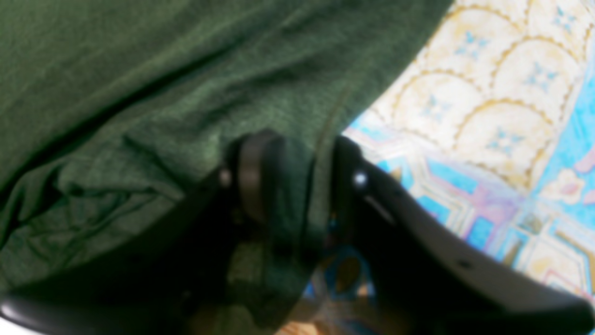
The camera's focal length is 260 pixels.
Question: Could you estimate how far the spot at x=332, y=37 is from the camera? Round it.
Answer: 11 cm

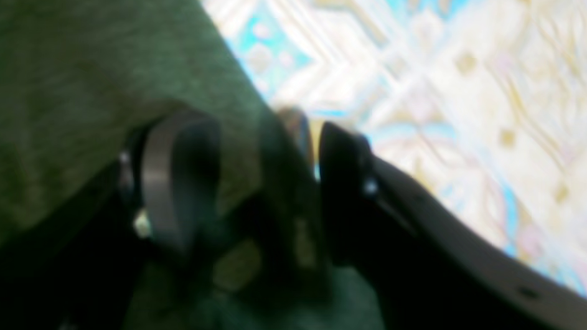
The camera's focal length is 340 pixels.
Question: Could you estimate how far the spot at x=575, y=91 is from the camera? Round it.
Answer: 15 cm

